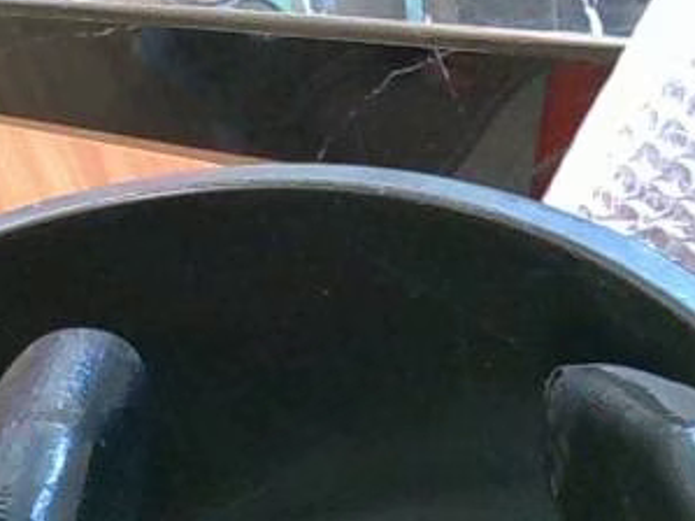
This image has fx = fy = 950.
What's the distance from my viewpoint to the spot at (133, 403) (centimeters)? 8.7 centimeters from the camera.
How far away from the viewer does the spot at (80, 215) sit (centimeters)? Its depth is about 23.7 centimeters.
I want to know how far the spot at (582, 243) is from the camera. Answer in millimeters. It's about 178 millimeters away.
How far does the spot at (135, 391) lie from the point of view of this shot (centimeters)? Maybe 8.9 centimeters.
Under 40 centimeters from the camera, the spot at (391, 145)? no
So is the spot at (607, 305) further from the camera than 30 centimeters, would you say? no
